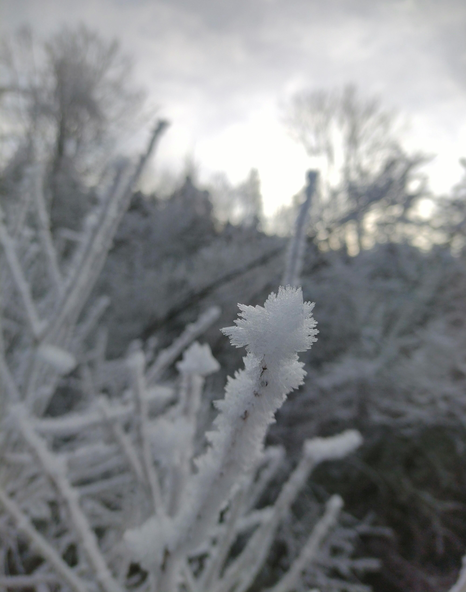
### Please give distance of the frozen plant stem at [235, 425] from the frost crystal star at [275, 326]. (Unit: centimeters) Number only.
3.1

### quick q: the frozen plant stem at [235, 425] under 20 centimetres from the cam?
Yep.

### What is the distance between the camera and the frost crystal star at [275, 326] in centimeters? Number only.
8.0

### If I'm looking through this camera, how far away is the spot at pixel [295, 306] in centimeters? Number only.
7.9

